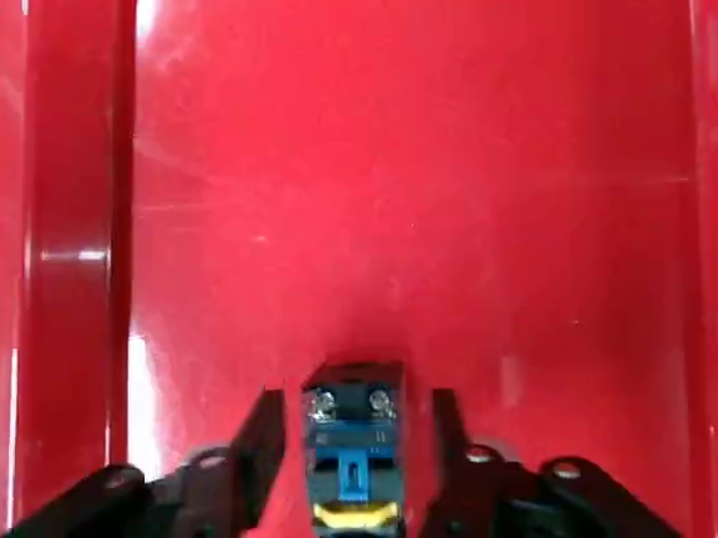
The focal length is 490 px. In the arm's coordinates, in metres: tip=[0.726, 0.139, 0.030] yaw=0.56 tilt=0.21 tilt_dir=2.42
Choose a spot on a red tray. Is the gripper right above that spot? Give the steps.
Red tray: pixel (283, 153)
Spot straight below the gripper: (361, 408)
Gap right in the picture ≈ -0.030 m
Gap up in the picture ≈ 0.087 m
Picture right, in the arm's axes = (cos(yaw), sin(yaw)) = (cos(0.56), sin(0.56)) = (0.847, 0.531)
Picture up, in the arm's axes = (-sin(yaw), cos(yaw)) = (-0.531, 0.847)
Move = gap right × picture right + gap up × picture up = -0.030 × (0.847, 0.531) + 0.087 × (-0.531, 0.847) = (-0.072, 0.058) m
Target = tip + move = (0.726, 0.139) + (-0.072, 0.058) = (0.654, 0.197) m
Length of the move = √((-0.072)² + 0.058²) = 0.092 m
Lined up (within 0.02 m)? 0.092 ≥ 0.02, so no
